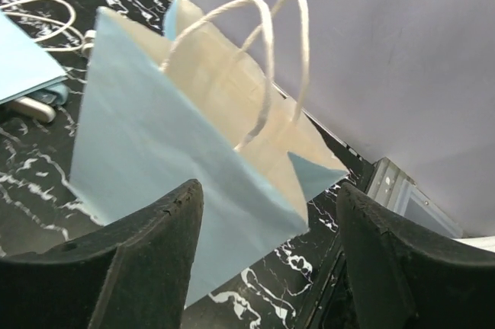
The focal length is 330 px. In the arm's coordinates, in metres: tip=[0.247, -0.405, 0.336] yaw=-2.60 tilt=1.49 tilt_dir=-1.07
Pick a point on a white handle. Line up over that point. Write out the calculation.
White handle: at (254, 131)
Going straight down, the gripper lands at: (145, 302)
Offset right in the image ≈ 0.004 m
Offset up in the image ≈ 0.053 m
Image right, in the arm's axes = (cos(yaw), sin(yaw)) = (cos(-2.60), sin(-2.60)) = (-0.857, -0.516)
Image up, in the arm's axes = (-sin(yaw), cos(yaw)) = (0.516, -0.857)
Move = offset right * image right + offset up * image up = 0.004 * (-0.857, -0.516) + 0.053 * (0.516, -0.857) = (0.024, -0.047) m
New position = tip + move = (0.247, -0.405) + (0.024, -0.047) = (0.271, -0.452) m
Length of the move = sqrt(0.024^2 + (-0.047)^2) = 0.053 m
Lined up already (within 0.02 m)? 0.053 >= 0.02, so no
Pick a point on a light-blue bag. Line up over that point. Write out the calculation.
Light-blue bag: at (162, 131)
Going straight down, the gripper lands at: (145, 302)
Offset right in the image ≈ -0.043 m (measured parallel to the ground, though from here the point appears right of the landing spot)
Offset up in the image ≈ 0.087 m
Image right, in the arm's axes = (cos(yaw), sin(yaw)) = (cos(-2.60), sin(-2.60)) = (-0.857, -0.516)
Image up, in the arm's axes = (-sin(yaw), cos(yaw)) = (0.516, -0.857)
Move = offset right * image right + offset up * image up = -0.043 * (-0.857, -0.516) + 0.087 * (0.516, -0.857) = (0.082, -0.052) m
New position = tip + move = (0.247, -0.405) + (0.082, -0.052) = (0.329, -0.457) m
Length of the move = sqrt(0.082^2 + (-0.052)^2) = 0.097 m
Lined up already (within 0.02 m)? 0.097 >= 0.02, so no
